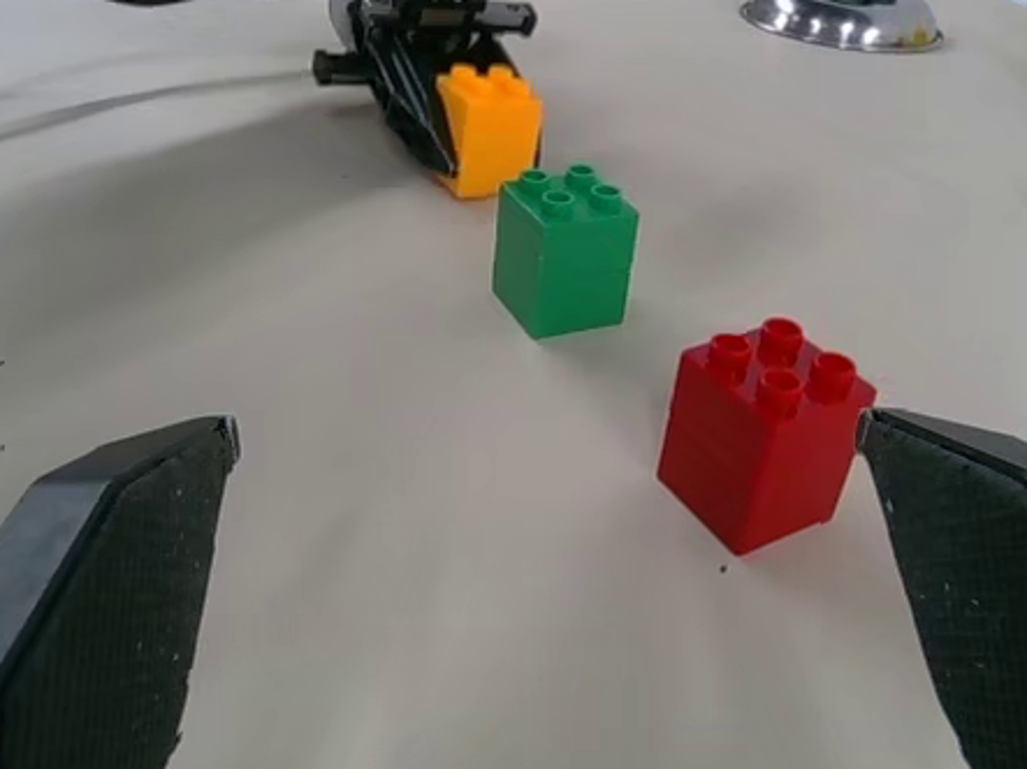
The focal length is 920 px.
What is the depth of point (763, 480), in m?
0.20
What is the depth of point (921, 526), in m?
0.09
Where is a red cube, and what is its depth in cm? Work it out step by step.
Location: (761, 429)
Edges: (719, 541), (797, 325)
Apparent size = √((797 - 719)² + (541 - 325)²) = 230 px
Real size ≈ 5.2 cm
Depth = focal length · real size / apparent size = 920 · 5.2 / 230 = 20.8 cm
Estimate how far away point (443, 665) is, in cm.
17.6
